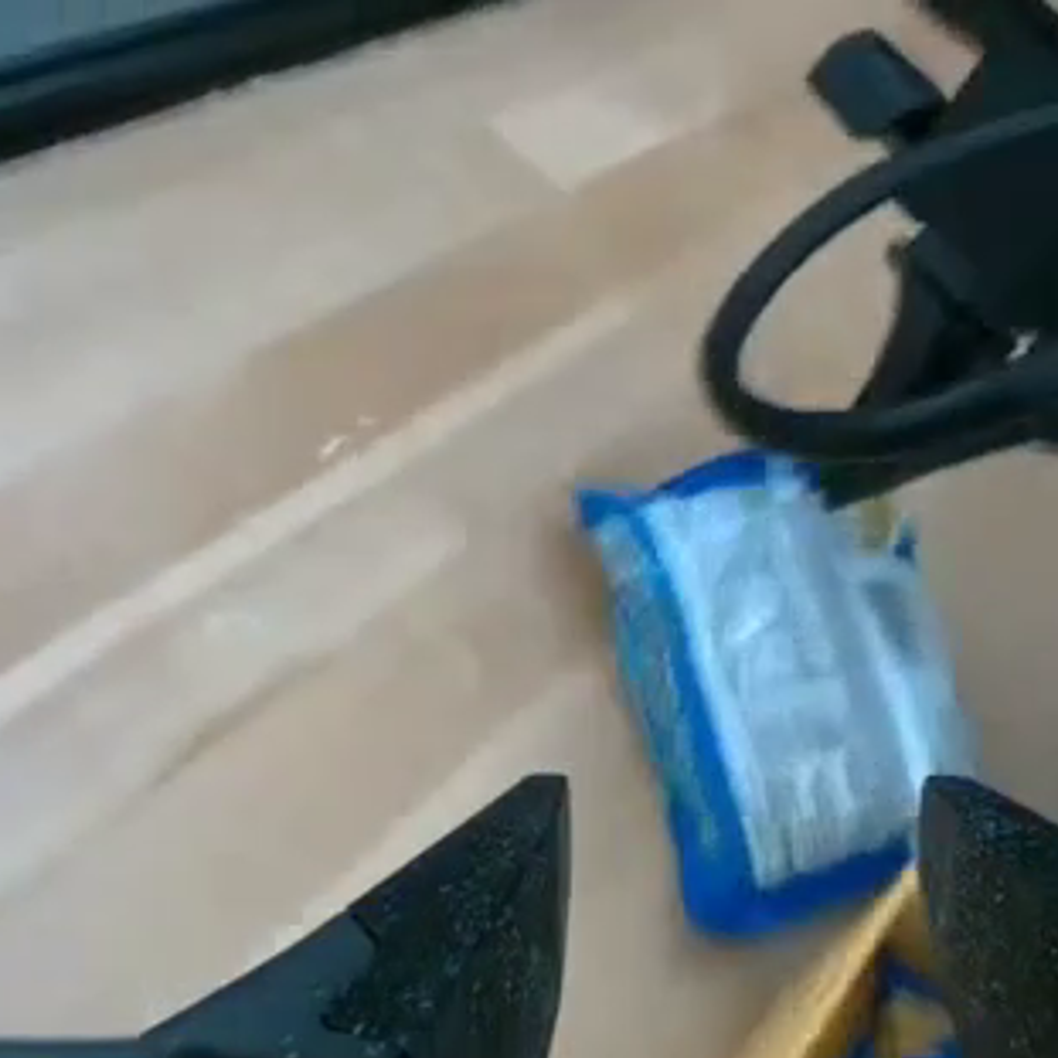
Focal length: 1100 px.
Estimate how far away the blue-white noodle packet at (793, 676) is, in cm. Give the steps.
Actual size: about 9.7 cm
Endpoints: (640, 720), (941, 635)
Apparent size = sqrt((941 - 640)^2 + (720 - 635)^2) = 313 px
Distance from the camera = focal length * actual size / apparent size = 1100 * 9.7 / 313 = 34.1 cm
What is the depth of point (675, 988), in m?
0.30
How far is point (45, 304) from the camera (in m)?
0.33
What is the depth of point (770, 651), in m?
0.32
